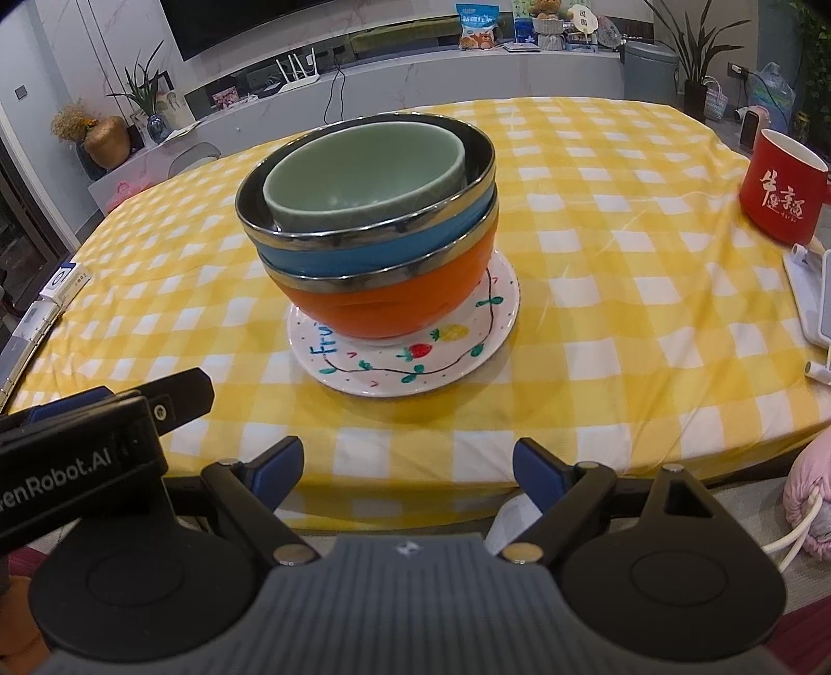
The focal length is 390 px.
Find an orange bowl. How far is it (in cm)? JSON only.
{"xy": [402, 308], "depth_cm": 16.8}
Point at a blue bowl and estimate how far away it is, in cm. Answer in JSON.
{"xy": [364, 249], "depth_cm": 13.9}
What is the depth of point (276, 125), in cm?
146.4
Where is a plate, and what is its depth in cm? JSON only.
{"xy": [434, 357], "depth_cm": 20.9}
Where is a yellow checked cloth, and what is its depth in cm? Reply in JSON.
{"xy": [656, 343], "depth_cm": 19.0}
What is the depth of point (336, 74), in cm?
134.2
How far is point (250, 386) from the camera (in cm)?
22.9
